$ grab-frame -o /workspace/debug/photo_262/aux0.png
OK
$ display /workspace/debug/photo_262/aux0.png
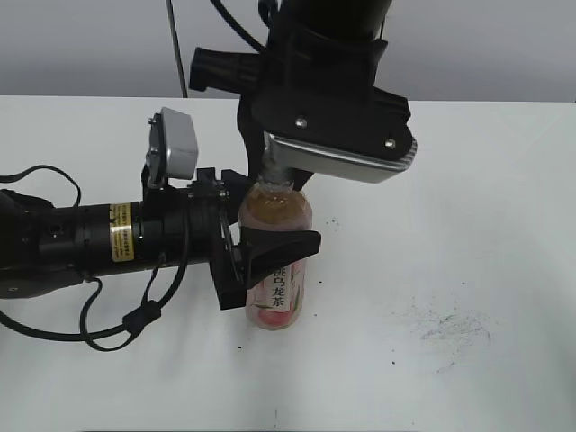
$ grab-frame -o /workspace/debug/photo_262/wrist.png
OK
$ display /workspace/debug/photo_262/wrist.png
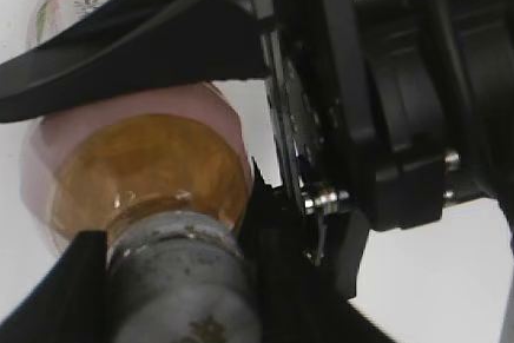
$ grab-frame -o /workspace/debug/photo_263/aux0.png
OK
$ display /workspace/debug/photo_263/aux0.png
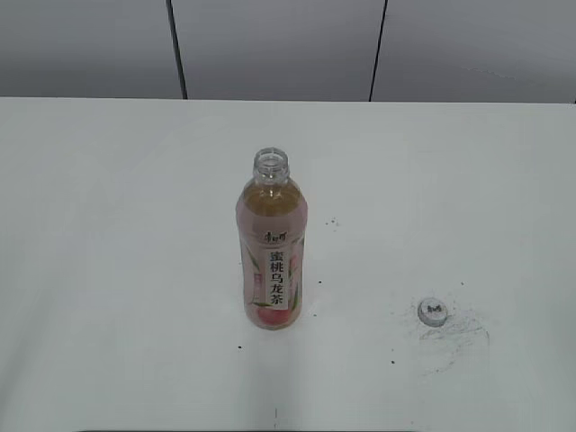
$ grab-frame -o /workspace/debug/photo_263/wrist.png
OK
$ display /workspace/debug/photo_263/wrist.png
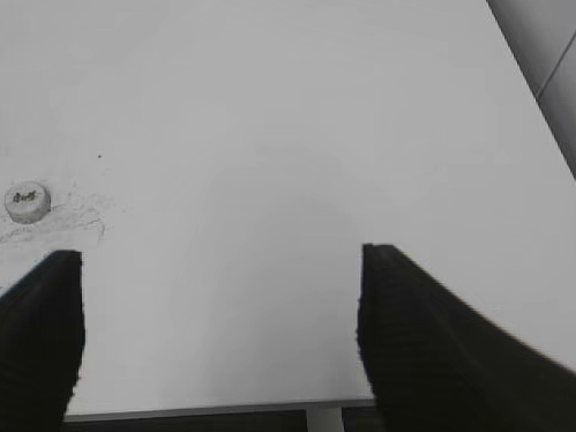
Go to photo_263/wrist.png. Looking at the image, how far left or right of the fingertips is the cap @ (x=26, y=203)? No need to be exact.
Left 13 cm

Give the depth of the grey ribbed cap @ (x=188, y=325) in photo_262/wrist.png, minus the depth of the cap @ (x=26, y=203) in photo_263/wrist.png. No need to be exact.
-29 cm

